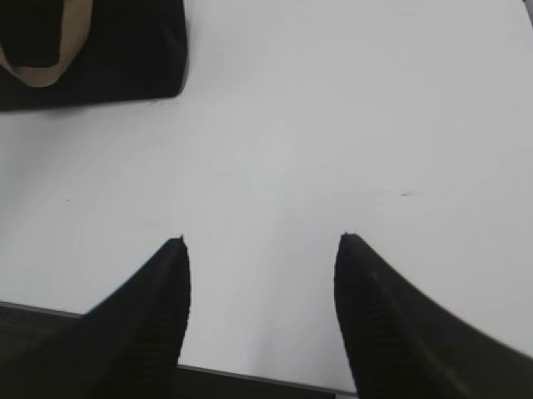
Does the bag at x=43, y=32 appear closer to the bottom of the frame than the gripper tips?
nope
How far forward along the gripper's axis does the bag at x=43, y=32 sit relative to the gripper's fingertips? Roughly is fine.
13 inches
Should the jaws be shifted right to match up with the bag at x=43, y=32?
nope
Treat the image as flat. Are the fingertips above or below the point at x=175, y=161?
below
